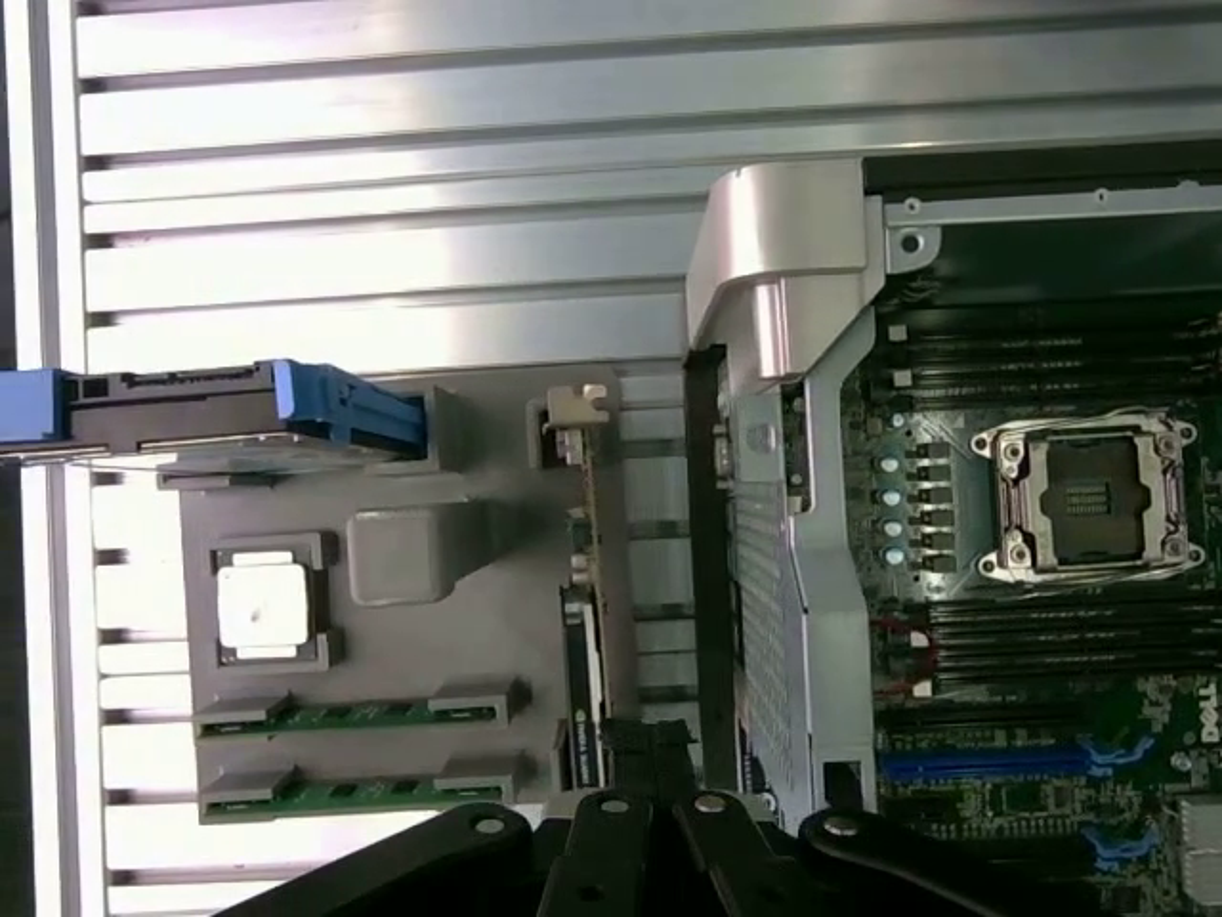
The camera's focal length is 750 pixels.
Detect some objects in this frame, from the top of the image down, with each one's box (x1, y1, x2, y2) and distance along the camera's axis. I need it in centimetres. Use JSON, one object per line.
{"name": "gray parts tray", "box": [181, 367, 619, 820], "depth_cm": 22.5}
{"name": "green RAM stick", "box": [199, 701, 498, 739], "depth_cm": 34.8}
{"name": "green RAM stick", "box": [202, 778, 504, 821], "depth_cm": 34.6}

